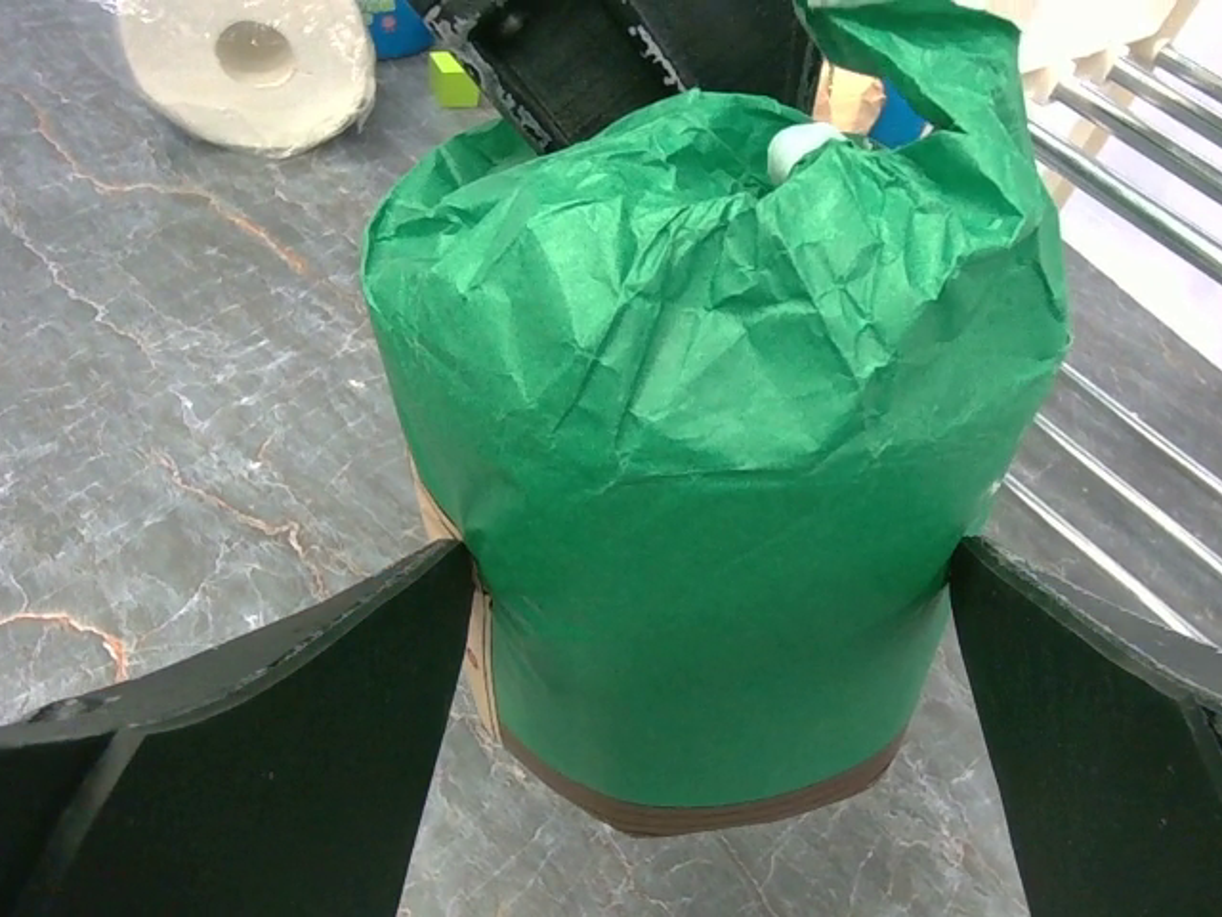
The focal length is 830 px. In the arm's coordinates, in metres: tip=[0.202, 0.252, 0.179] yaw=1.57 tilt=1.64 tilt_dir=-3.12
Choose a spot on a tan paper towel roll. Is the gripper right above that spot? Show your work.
Tan paper towel roll: at (252, 67)
Where the gripper would land: (711, 556)
Gap right in the image ≈ -0.218 m
Gap up in the image ≈ 0.347 m
Image right, in the arm's axes = (cos(yaw), sin(yaw)) = (cos(1.57), sin(1.57)) = (0.001, 1.000)
Image up, in the arm's axes = (-sin(yaw), cos(yaw)) = (-1.000, 0.001)
Move = gap right · image right + gap up · image up = -0.218 · (0.001, 1.000) + 0.347 · (-1.000, 0.001) = (-0.347, -0.218) m
New position = tip + move = (0.202, 0.252) + (-0.347, -0.218) = (-0.145, 0.034) m
Length of the move = √((-0.347)² + (-0.218)²) = 0.410 m
Lined up (within 0.02 m)? 0.410 ≥ 0.02, so no
